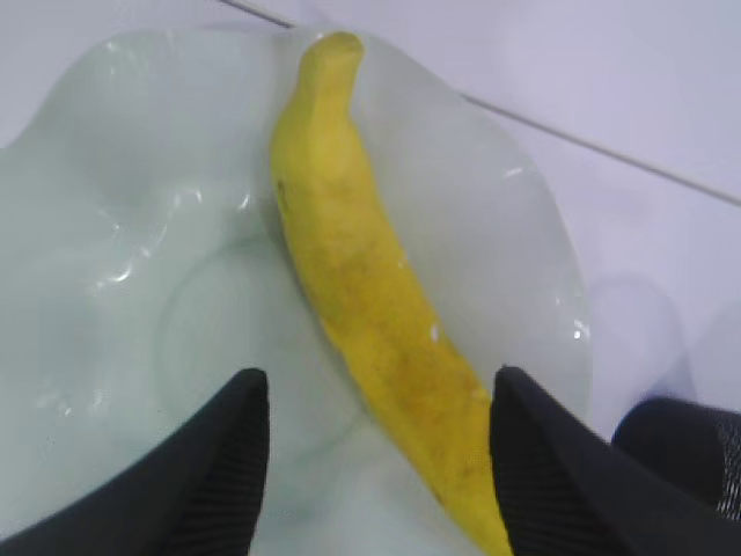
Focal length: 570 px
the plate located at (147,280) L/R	left
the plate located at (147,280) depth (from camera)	19.6cm
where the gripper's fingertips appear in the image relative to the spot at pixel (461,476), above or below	above
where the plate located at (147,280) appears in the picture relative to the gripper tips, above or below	above
